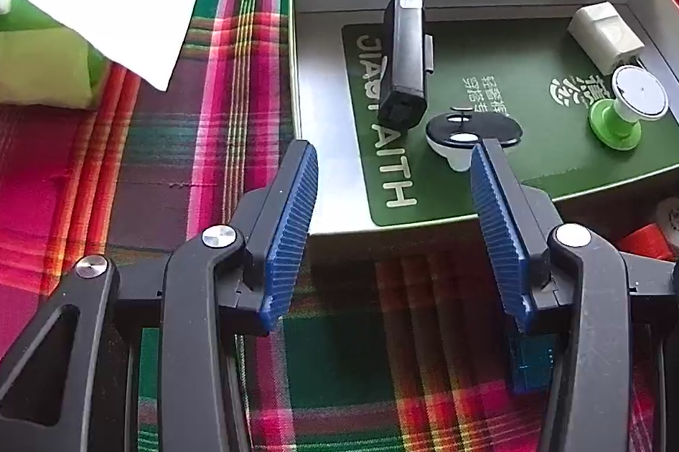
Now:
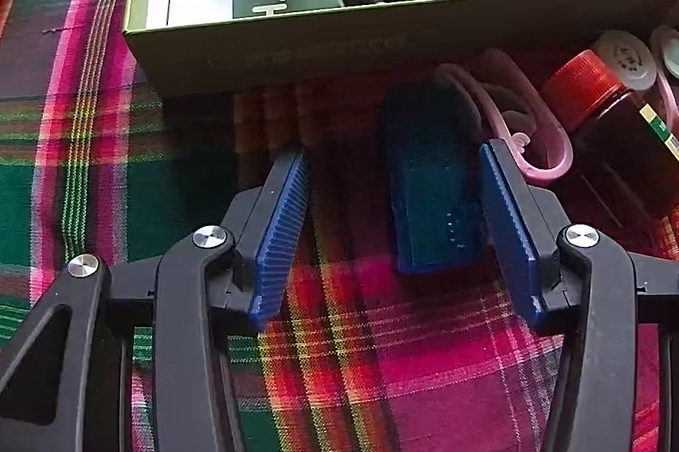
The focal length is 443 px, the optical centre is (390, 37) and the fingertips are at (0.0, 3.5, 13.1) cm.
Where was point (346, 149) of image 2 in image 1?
[467, 305]
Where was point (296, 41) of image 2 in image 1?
[431, 235]
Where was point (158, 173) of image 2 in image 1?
[314, 329]
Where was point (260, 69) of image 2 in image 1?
[404, 249]
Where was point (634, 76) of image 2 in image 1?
out of view
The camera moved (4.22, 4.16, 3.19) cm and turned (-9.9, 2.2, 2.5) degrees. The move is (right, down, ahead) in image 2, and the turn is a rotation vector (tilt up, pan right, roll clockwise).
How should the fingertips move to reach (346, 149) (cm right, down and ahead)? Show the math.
In image 1: (467, 305)
Lens distortion: too large to triangulate
Estimated depth ≈ 13.2 cm
Right of the camera = (x − centre x) × depth ÷ focal length = (346 − 390) × 13.2 ÷ 443 = -1.3 cm
Down from the camera = (y − centre y) × depth ÷ focal length = (149 − 37) × 13.2 ÷ 443 = 3.3 cm
Offset = (right, down, depth) − fingertips = (-1.3, 3.3, 13.2) − (0.0, 3.5, 13.1) = (-1.3, -0.2, 0.1) cm
Is that point where the fingertips would close? yes
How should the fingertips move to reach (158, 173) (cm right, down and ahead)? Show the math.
In image 1: (314, 329)
Lens distortion: too large to triangulate
Estimated depth ≈ 11.9 cm
Right of the camera ≈ -7.2 cm
Down from the camera ≈ 4.2 cm
Offset = (right, down, depth) − fingertips = (-7.2, 4.2, 11.9) − (0.0, 3.5, 13.1) = (-7.2, 0.7, -1.2) cm
Is that point where the fingertips would close? no
